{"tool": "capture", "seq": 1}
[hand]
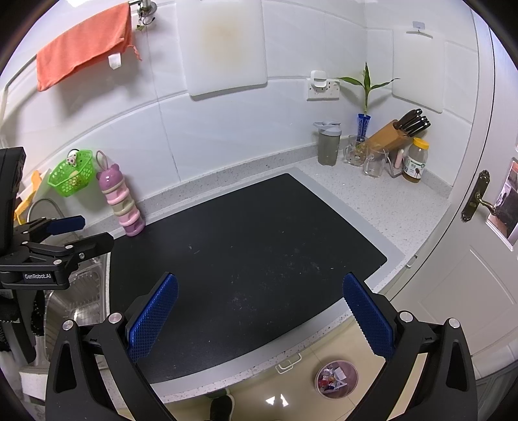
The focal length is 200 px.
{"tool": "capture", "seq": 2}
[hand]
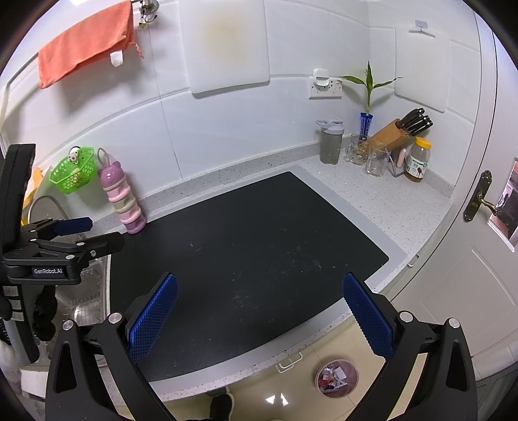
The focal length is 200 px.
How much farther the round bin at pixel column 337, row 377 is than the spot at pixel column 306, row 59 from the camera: twenty-four centimetres.
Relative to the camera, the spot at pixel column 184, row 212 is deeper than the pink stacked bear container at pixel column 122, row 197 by twelve centimetres.
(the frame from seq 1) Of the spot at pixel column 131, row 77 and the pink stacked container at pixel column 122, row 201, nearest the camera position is the spot at pixel column 131, row 77.
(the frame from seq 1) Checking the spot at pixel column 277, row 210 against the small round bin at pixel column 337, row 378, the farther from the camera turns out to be the small round bin at pixel column 337, row 378.
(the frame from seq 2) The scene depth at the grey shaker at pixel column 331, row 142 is sixty-five centimetres.
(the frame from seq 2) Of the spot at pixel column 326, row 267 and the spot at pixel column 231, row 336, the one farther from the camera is the spot at pixel column 326, row 267.
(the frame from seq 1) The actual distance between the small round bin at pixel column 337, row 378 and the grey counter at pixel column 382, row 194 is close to ninety-two centimetres.
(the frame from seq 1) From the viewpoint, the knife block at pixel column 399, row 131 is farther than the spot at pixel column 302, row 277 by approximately fourteen centimetres.
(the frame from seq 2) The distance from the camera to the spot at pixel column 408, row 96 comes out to fifty-one centimetres.
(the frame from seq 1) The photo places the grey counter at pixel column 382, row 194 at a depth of fifty-seven centimetres.
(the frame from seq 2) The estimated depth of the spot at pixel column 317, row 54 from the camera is forty-nine centimetres.
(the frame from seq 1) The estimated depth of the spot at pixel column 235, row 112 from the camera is fifty-three centimetres.
